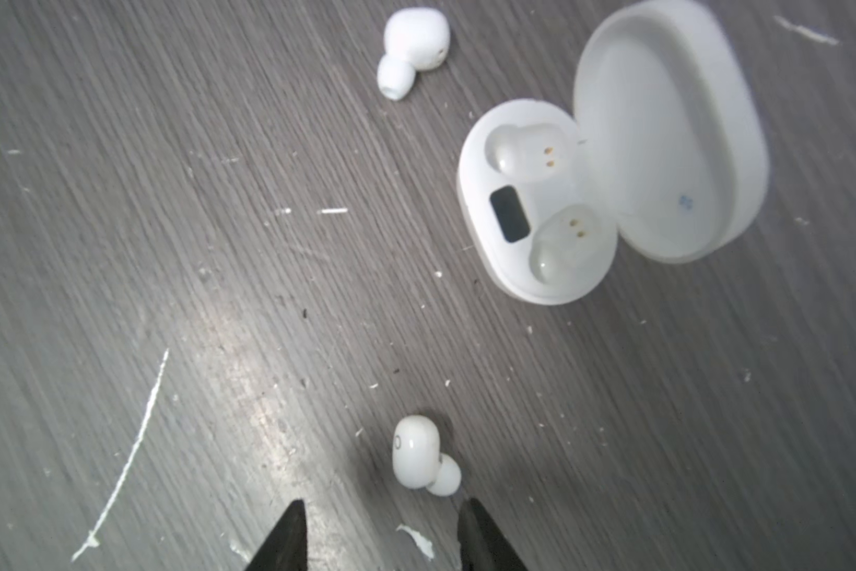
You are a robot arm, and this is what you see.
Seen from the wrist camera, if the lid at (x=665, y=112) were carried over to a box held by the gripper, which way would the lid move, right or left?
left
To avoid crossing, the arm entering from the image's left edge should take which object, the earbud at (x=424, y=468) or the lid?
the earbud
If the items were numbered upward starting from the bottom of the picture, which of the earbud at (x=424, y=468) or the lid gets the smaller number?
the earbud
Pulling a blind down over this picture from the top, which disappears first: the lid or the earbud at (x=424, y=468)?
the lid
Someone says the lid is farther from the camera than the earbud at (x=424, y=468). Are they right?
no
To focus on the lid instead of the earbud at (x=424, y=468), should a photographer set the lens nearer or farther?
nearer
